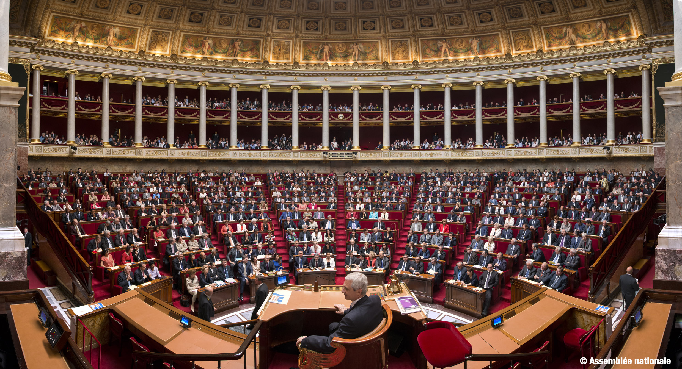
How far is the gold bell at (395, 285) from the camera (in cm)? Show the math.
Opposite edges: (394, 273), (394, 294)
Actual size ≈ 34.5 cm
Apparent size = 294 - 273 = 21 px
Focal length ≈ 390 px
Distance = focal length · actual size / apparent size = 390 · 34.5 / 21 = 640.7 cm
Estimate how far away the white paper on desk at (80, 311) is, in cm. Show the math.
Opposite edges: (73, 312), (91, 308)
Actual size ≈ 27.2 cm
Apparent size = √((91 - 73)² + (312 - 308)²) = 18 px
Distance = focal length · actual size / apparent size = 390 · 27.2 / 18 = 589.3 cm
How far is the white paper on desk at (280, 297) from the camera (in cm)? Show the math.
Opposite edges: (268, 301), (291, 291)
Actual size ≈ 38.4 cm
Apparent size = √((291 - 268)² + (301 - 291)²) = 25 px
Distance = focal length · actual size / apparent size = 390 · 38.4 / 25 = 599.0 cm
